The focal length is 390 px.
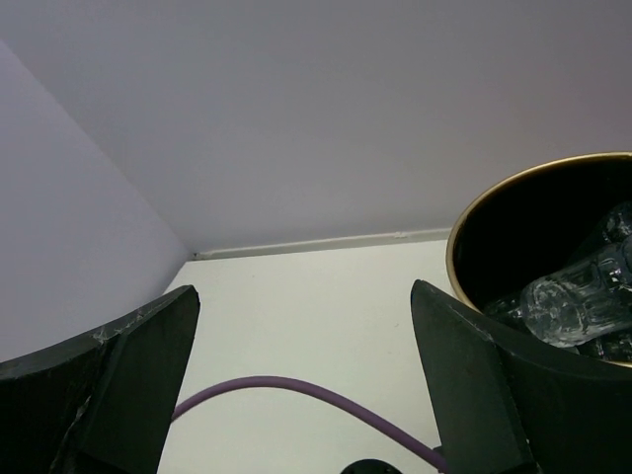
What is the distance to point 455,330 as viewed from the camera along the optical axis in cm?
10.2

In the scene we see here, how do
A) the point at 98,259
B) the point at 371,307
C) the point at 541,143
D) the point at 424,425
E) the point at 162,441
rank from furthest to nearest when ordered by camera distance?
1. the point at 98,259
2. the point at 371,307
3. the point at 541,143
4. the point at 424,425
5. the point at 162,441

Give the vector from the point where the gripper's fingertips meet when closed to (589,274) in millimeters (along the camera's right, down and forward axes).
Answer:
(224, 8, 162)

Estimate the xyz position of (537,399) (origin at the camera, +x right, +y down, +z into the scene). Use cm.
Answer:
(3.7, 2.7, 6.4)

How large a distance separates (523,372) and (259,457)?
1.900ft

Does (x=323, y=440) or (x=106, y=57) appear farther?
(x=106, y=57)

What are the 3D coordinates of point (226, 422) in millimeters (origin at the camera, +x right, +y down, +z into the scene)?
(-147, 294, 626)

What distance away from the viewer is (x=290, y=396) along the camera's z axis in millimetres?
612

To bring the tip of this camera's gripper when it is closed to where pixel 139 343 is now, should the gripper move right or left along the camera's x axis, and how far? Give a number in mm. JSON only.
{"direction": "left", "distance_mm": 41}

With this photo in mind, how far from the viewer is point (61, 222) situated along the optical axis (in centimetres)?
82.8

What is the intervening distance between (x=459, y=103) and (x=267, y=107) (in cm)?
32.6

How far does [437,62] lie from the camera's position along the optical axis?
551 millimetres

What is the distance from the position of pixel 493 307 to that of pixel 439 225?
38.0cm

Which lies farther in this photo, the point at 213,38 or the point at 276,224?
the point at 276,224

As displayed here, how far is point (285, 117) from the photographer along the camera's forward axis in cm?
69.6

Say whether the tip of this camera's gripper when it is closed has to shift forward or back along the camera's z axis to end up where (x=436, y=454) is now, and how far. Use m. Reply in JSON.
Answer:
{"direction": "forward", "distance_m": 0.311}

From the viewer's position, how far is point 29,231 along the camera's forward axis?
77.5cm

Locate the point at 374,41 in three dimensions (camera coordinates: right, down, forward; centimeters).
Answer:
(8.2, -28.6, 55.9)

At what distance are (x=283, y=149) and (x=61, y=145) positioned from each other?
503 millimetres

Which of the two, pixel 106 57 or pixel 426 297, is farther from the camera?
pixel 106 57

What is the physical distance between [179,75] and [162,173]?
0.275m

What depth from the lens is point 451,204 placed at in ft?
2.340

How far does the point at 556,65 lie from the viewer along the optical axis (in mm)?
506

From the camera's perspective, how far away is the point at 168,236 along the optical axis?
1055mm

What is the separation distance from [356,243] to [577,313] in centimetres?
53.5

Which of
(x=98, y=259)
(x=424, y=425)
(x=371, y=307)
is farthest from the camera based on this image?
(x=98, y=259)

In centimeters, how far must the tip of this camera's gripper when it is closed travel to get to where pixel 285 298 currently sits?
64.6
